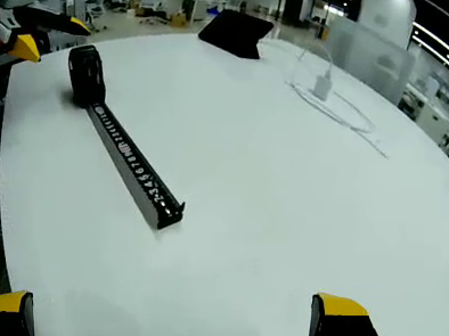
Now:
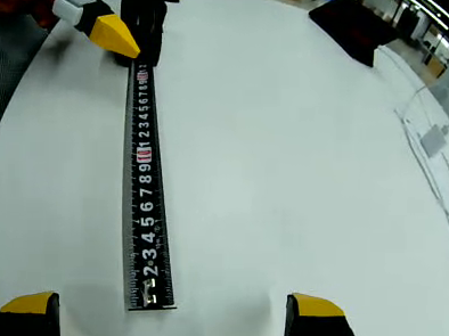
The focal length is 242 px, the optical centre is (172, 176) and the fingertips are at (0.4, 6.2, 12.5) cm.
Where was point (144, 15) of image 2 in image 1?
[75, 60]
